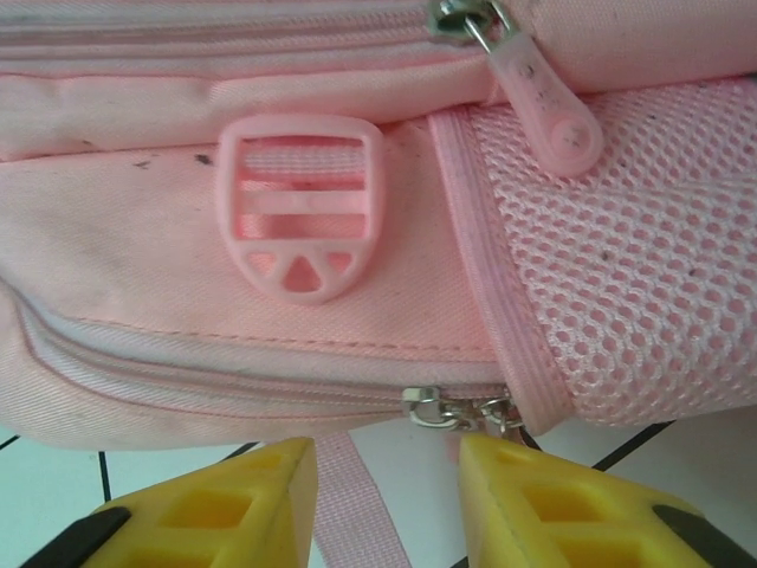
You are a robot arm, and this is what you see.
Q1. Reading the photo as a north-up map, which of the pink buckle seen at (302,207) or the pink strap seen at (356,510) would you reach first when walking in from its northern edge?
a) the pink strap
b) the pink buckle
A1. b

Q2. If this picture were rotated 90 degrees clockwise, which of the pink buckle seen at (302,207) or the pink strap seen at (356,510) would be further left?
a) the pink buckle
b) the pink strap
A2. b

